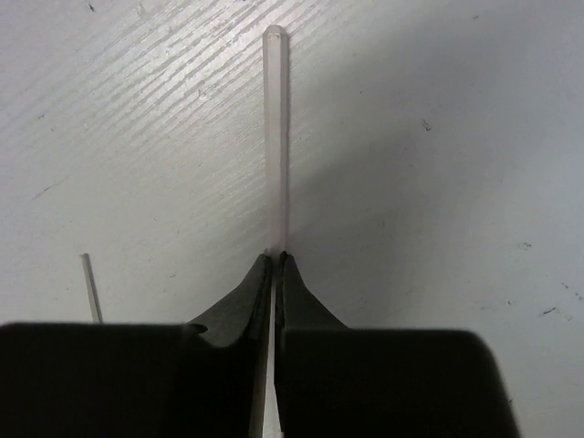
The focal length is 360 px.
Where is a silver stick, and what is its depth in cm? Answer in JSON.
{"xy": [276, 137], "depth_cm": 13.2}
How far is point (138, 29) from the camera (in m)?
0.119
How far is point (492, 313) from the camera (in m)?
0.158
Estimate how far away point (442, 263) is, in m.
0.149
